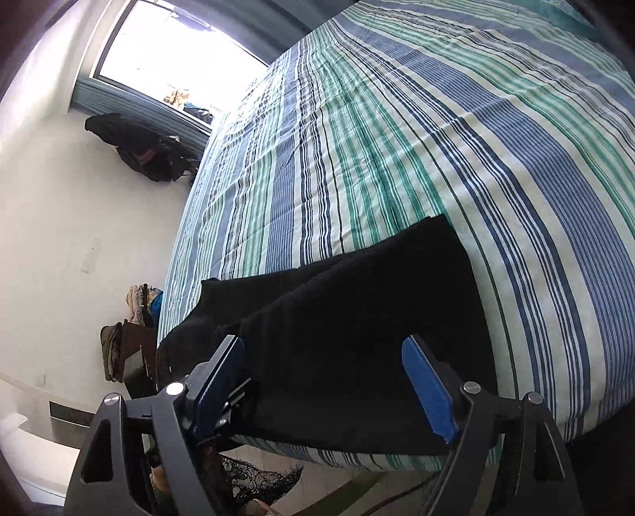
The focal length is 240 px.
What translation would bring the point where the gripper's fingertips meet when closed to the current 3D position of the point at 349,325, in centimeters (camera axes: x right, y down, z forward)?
(2.1, 0.5, 6.3)

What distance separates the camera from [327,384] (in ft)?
0.638

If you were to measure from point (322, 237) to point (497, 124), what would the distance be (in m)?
0.242

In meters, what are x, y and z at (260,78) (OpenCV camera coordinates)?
(-0.363, -1.162, 1.083)

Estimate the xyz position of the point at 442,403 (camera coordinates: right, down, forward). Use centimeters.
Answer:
(4.3, 4.6, 7.0)

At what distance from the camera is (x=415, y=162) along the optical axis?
9.03 inches

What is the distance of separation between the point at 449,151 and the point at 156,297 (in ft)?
6.269

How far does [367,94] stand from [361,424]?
0.476m

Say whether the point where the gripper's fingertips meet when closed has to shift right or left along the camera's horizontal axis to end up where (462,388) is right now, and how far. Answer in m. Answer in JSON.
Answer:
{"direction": "right", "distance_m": 0.049}

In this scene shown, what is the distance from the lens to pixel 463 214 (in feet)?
0.574

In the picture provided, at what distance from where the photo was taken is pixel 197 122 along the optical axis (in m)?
2.239

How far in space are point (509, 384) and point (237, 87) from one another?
354.7cm

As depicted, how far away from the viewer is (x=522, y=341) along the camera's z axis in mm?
117

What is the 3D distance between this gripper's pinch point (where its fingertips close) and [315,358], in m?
0.088

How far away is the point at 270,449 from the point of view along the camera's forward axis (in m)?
0.243

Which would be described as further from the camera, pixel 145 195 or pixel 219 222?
pixel 145 195

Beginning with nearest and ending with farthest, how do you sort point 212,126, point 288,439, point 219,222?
1. point 288,439
2. point 219,222
3. point 212,126

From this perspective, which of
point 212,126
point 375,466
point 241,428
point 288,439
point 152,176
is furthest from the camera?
point 212,126

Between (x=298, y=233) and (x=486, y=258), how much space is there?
9.00 inches

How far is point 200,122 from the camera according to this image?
2.283m

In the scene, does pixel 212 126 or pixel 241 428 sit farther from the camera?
pixel 212 126

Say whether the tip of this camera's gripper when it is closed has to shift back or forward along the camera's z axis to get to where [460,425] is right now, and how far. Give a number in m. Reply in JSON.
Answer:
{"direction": "back", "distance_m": 0.073}

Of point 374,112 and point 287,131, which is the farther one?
point 287,131

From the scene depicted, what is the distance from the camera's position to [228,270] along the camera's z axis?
16.55 inches

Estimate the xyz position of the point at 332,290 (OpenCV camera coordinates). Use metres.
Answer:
(0.009, 0.014, 0.204)

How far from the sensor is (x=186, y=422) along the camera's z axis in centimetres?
6.0

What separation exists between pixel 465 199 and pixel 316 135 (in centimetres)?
31.7
